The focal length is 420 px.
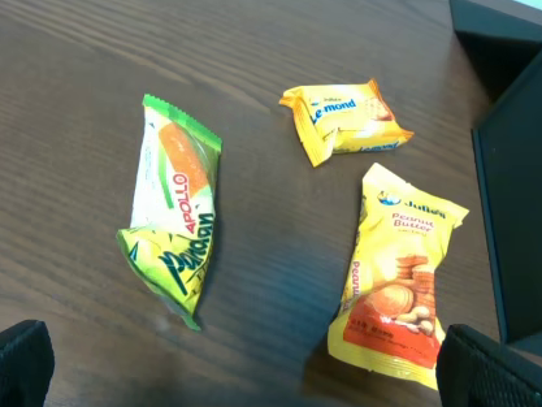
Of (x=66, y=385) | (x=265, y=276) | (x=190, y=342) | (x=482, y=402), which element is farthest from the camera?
(x=265, y=276)

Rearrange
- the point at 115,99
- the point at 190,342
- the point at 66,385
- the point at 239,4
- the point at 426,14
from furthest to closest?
the point at 426,14, the point at 239,4, the point at 115,99, the point at 190,342, the point at 66,385

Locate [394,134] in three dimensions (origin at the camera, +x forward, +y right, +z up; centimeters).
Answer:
(29.7, 8.4, 4.8)

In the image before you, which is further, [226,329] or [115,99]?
[115,99]

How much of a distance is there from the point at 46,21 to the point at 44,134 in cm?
11.7

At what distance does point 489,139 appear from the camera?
320 millimetres

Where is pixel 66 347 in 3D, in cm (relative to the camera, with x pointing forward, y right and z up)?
(18.4, -9.2, -6.5)

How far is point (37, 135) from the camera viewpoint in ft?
0.800

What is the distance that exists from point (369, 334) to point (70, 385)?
5.36 inches

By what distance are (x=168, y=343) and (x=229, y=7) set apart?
0.301m

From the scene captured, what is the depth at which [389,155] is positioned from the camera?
31.2 centimetres

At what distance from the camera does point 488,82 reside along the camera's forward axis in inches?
16.00

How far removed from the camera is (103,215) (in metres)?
0.226

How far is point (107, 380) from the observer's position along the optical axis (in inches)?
7.15

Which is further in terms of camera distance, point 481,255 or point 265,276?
point 481,255

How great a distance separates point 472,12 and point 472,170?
26.0 cm

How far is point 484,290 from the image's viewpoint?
0.866 ft

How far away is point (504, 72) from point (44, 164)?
16.50 inches

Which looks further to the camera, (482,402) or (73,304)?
(73,304)

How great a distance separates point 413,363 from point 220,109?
19.7 cm

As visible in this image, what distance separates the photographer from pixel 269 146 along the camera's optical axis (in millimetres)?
287

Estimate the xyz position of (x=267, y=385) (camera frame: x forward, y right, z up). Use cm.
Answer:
(19.9, -0.2, -8.5)

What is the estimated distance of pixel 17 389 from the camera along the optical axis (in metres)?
0.080
